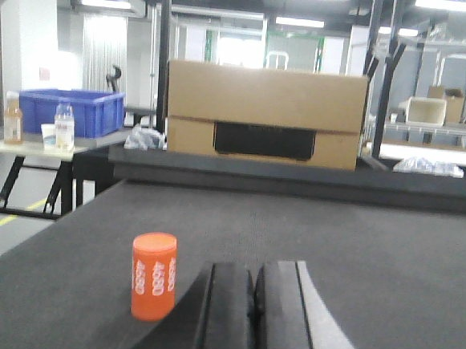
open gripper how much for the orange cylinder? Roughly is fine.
4 cm

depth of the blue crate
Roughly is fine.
151 cm

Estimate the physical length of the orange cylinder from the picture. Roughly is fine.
9 cm

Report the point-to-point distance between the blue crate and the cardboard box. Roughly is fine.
90 cm

